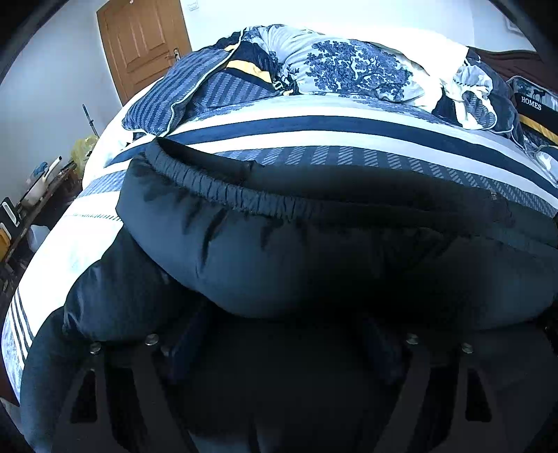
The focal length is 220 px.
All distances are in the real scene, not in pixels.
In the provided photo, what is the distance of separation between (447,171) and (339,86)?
1.486ft

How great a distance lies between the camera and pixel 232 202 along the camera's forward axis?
9.3cm

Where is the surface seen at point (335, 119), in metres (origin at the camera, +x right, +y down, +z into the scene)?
(0.114, -0.240, 0.369)

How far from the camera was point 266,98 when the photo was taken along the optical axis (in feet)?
1.93

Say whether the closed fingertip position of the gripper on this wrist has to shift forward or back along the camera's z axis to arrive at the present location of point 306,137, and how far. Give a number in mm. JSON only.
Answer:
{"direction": "forward", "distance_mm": 187}

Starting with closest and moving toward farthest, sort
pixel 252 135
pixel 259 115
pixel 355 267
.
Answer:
1. pixel 355 267
2. pixel 252 135
3. pixel 259 115

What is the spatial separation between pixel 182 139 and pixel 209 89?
0.25m

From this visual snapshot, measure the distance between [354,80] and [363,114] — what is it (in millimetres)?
201

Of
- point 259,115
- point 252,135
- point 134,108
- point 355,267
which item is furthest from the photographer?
point 134,108

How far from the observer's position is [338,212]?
0.09 meters

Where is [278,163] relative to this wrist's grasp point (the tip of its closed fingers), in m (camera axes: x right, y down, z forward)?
(0.000, -0.135, 0.139)

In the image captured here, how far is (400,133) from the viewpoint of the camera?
311 millimetres

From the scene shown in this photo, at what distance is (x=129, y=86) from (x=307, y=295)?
2535 millimetres

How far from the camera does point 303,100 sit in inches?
20.12

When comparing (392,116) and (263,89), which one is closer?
(392,116)

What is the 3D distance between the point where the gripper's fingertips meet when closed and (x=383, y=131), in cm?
35.4

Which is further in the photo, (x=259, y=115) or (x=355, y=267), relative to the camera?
(x=259, y=115)

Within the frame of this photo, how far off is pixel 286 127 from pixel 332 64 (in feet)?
1.14

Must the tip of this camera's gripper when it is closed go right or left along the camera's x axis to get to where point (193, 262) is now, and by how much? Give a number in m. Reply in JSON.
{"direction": "left", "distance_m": 0.035}

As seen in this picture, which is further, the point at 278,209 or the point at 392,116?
the point at 392,116

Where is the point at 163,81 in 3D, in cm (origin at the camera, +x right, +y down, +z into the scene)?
(-39.6, -54.9, 50.7)

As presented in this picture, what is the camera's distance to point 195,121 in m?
0.53

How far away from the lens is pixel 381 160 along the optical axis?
24.7 cm

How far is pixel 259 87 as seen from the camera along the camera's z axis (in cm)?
56.2

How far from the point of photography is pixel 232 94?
0.56m

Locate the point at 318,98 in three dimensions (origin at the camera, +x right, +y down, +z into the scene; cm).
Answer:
(11.8, -41.2, 51.7)

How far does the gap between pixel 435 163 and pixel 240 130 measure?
36.4 centimetres
